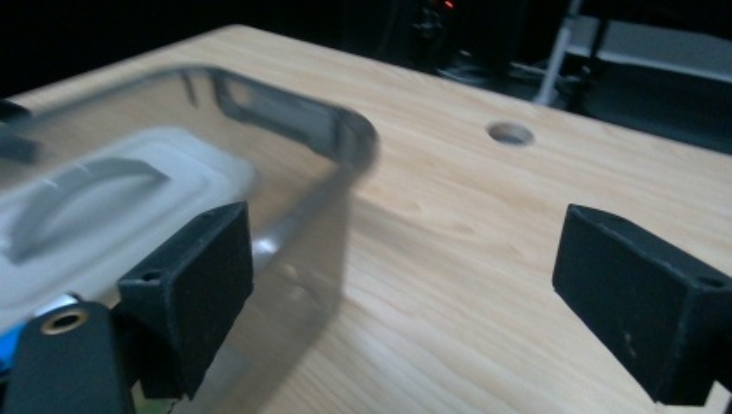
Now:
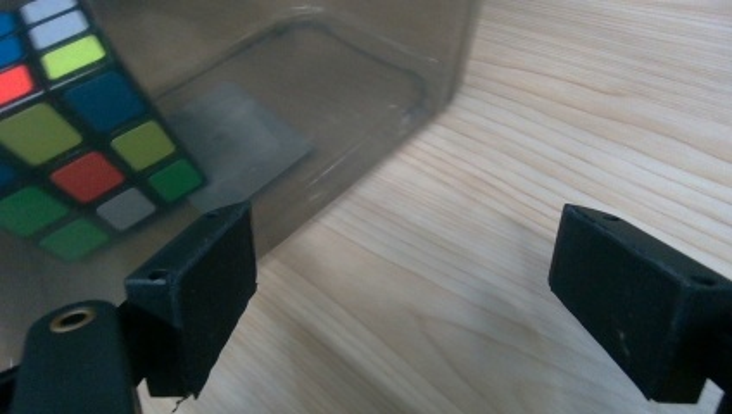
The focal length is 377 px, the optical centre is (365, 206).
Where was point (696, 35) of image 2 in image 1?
[468, 267]
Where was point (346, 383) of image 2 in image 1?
out of view
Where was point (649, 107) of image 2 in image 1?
[425, 325]
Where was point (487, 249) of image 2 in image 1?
out of view
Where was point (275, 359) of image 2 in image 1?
out of view
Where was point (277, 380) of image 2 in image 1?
out of view
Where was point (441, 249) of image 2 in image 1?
out of view
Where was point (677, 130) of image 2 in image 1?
[436, 345]
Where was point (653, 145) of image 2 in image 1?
[418, 357]
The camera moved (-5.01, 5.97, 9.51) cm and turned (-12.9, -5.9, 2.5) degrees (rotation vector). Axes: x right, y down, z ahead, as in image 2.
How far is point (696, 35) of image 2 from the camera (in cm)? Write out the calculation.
In image 1: (468, 267)
Lens distortion: small
Without the rotation = (468, 267) rotated by (12.9, 5.9, -2.5) degrees = (511, 177)
Disparity in x = 511 - 696 = -185 px
Pixels from centre = 511 - 365 = 146 px
Depth = (focal length · move right - pixels from centre · move ahead) / disparity = (377 · (-5.01) - 146 · 9.51) / (-185) = (-1888.77 - 1388.46) / (-185) = -3277.23 / (-185) = 17.7 cm
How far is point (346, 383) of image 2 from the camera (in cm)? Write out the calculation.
In image 1: out of view, so can't triangulate
Depth ≈ 10.5 cm
